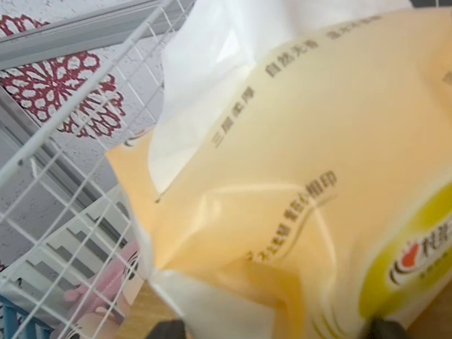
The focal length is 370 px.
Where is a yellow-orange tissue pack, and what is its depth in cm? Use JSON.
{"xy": [342, 188], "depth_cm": 8.3}
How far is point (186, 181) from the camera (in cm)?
9.1
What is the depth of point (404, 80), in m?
0.09
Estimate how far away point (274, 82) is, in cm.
9.2
